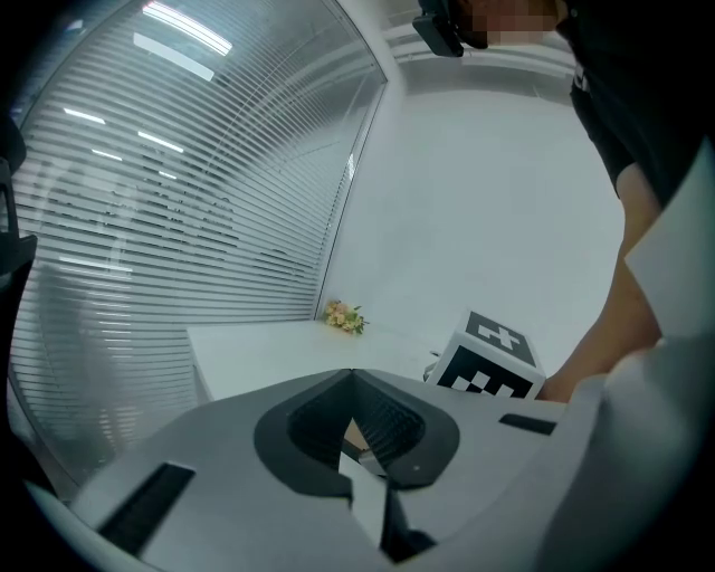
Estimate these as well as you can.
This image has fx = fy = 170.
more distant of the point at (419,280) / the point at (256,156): point at (419,280)
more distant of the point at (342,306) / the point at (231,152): point at (342,306)
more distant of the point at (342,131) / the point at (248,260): point at (342,131)
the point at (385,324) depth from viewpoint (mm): 775
